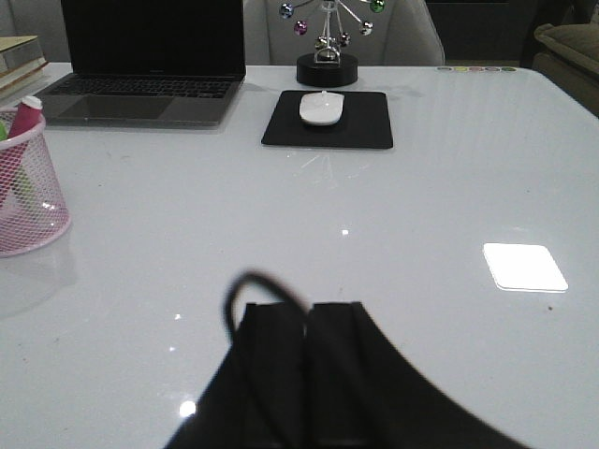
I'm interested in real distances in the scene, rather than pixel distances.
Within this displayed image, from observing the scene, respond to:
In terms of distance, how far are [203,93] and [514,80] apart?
1.669 ft

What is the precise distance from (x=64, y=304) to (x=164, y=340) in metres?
0.09

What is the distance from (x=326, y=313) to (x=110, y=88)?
72.1 centimetres

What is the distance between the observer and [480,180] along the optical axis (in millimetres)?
491

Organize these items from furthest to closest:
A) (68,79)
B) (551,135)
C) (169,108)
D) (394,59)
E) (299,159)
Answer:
1. (394,59)
2. (68,79)
3. (169,108)
4. (551,135)
5. (299,159)

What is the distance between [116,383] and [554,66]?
1548 mm

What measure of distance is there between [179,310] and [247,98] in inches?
17.73

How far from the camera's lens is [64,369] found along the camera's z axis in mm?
293

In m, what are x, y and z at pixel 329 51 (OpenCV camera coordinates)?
(0.055, -0.266, 0.760)

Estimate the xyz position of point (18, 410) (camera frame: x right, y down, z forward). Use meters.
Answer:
(-0.161, 0.114, 0.269)

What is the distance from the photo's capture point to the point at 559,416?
0.26 m

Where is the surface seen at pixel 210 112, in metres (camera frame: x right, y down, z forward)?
(-0.119, -0.140, 0.638)

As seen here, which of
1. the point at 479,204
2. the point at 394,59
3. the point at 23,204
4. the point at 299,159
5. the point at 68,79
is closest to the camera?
the point at 23,204

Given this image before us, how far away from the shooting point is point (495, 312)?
1.080 feet

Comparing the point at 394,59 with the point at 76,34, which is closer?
the point at 76,34

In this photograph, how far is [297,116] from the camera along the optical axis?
2.114 ft

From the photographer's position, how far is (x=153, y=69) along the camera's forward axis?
2.582 feet

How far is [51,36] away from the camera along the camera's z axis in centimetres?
112.4

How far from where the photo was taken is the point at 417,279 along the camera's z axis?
1.180 feet

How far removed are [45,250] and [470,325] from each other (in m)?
0.35

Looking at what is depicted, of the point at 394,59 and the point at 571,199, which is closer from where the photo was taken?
the point at 571,199

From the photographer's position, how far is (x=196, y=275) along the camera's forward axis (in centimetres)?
36.6

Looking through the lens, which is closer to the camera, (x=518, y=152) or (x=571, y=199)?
(x=571, y=199)
